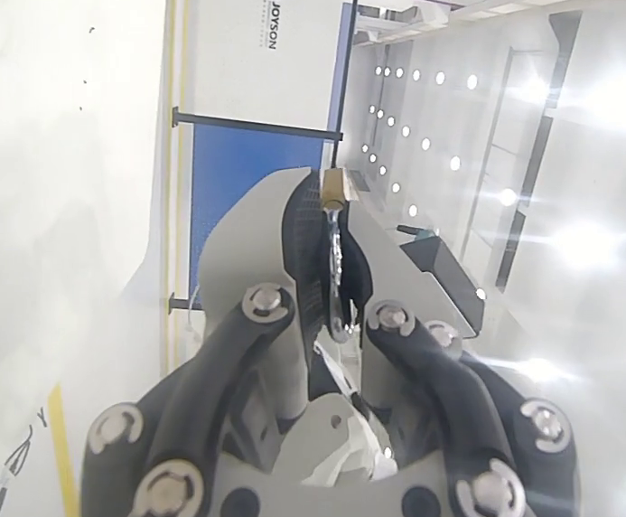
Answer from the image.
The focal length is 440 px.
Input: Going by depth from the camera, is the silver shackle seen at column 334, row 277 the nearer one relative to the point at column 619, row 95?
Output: yes
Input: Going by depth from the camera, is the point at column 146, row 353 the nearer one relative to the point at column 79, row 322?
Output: no
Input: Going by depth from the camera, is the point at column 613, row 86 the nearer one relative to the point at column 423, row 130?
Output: yes
